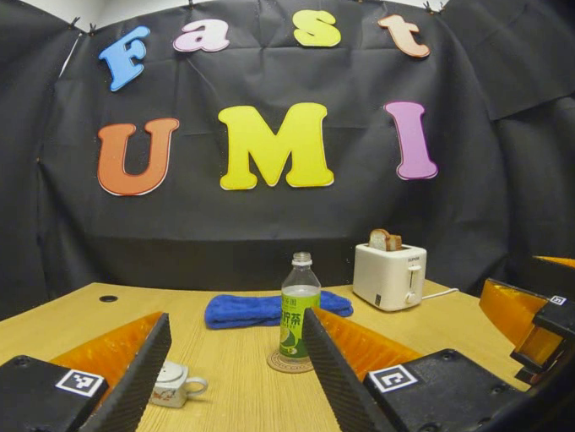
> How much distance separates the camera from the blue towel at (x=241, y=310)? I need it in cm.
About 54.8 centimeters from the camera.
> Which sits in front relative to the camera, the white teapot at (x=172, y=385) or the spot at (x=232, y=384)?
the white teapot at (x=172, y=385)
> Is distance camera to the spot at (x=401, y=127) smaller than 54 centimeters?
Nope
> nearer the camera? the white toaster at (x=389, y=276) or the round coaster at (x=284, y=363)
The closer one is the round coaster.
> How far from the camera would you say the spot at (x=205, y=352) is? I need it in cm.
Approximately 40.1 centimeters.
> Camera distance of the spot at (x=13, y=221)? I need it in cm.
About 54.3 centimeters.
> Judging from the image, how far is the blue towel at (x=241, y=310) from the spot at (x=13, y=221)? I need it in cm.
Best guess: 81.9 centimeters.
